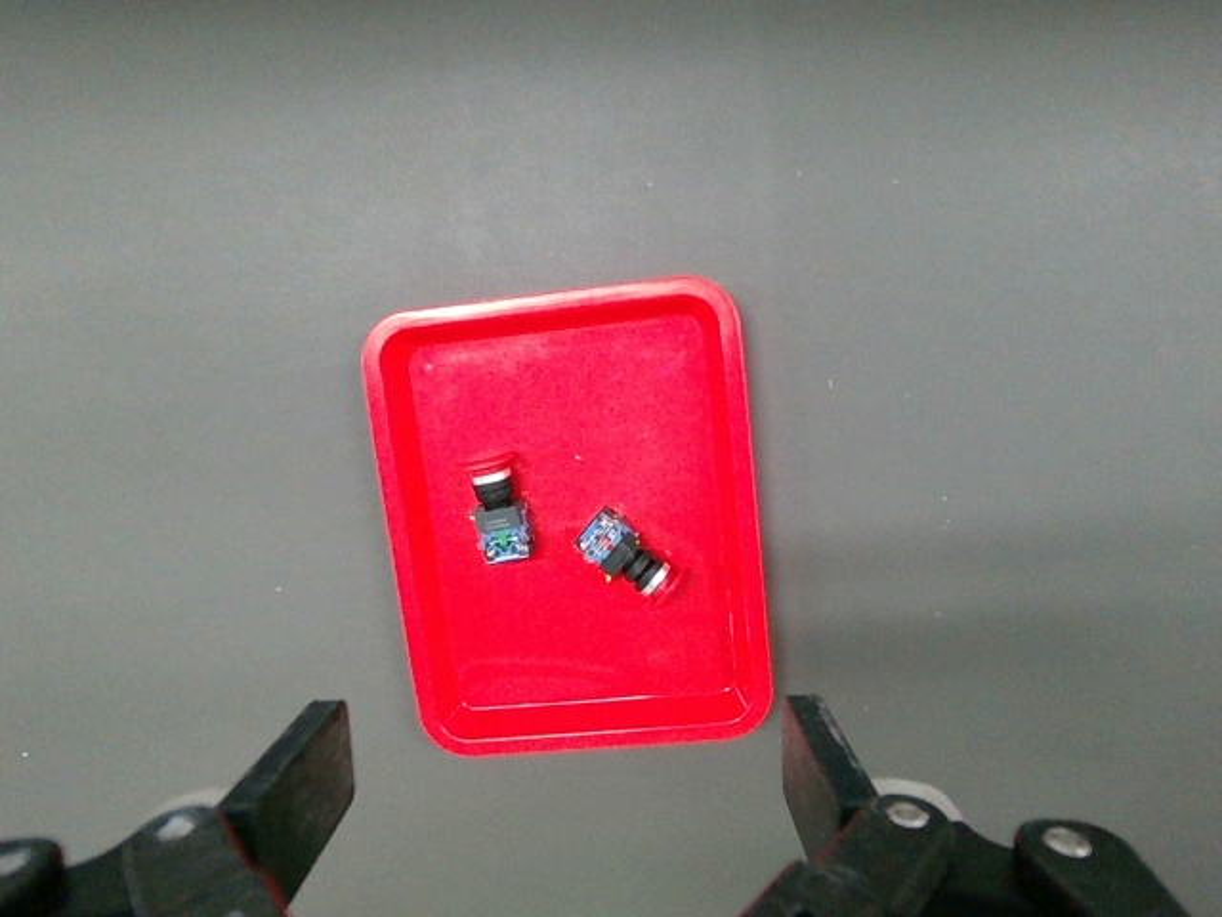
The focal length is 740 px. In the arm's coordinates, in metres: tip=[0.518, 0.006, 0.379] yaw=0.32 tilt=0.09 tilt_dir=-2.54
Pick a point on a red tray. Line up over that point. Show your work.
Red tray: pixel (430, 574)
Going straight down, the gripper lands at: (650, 491)
Error right in the picture: about -0.168 m
Error up in the picture: about -0.062 m
Picture right, in the arm's axes = (cos(yaw), sin(yaw)) = (cos(0.32), sin(0.32)) = (0.949, 0.315)
Picture up, in the arm's axes = (-sin(yaw), cos(yaw)) = (-0.315, 0.949)
Move = error right * picture right + error up * picture up = -0.168 * (0.949, 0.315) + (-0.062) * (-0.315, 0.949) = (-0.140, -0.112) m
Target = tip + move = (0.518, 0.006) + (-0.140, -0.112) = (0.378, -0.106) m
Length of the move = sqrt((-0.140)^2 + (-0.112)^2) = 0.179 m
Already lined up (within 0.02 m)? 0.179 >= 0.02, so no
